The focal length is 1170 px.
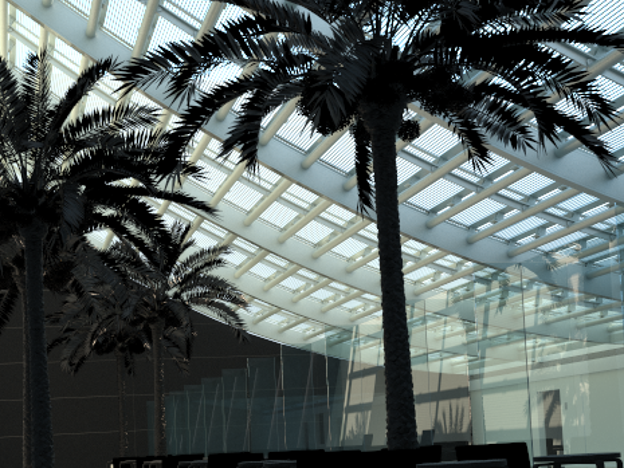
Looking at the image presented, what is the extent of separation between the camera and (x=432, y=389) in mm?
13894

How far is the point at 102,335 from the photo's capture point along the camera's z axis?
1414 inches

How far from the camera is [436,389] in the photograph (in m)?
13.8

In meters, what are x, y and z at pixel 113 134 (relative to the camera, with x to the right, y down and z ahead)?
(-2.53, -1.25, 15.53)

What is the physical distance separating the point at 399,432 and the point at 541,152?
840cm

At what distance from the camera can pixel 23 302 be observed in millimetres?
22116

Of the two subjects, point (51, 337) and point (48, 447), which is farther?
point (51, 337)

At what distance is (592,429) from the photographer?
9.98 m

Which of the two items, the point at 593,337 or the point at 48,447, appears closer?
the point at 593,337

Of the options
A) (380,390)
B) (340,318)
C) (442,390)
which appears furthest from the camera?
(340,318)

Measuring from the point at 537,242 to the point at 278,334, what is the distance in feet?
64.9

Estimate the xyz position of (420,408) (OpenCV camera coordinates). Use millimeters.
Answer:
(1308, 2104, 13937)

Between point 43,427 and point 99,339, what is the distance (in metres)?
19.7

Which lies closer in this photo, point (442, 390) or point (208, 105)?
point (208, 105)

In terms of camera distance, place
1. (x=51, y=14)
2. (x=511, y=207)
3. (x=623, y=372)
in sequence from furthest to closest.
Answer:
(x=51, y=14) > (x=511, y=207) > (x=623, y=372)

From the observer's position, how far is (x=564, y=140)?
18.8m

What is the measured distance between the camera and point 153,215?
54.5ft

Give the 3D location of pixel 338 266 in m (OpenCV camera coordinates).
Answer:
(0.70, 0.85, 30.18)

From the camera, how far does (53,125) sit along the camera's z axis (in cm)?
1639

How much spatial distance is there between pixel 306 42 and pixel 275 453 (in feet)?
24.2

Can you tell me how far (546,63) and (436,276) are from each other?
1717 centimetres

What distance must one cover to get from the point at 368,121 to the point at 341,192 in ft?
39.9

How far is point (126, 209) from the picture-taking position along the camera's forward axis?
16723 millimetres
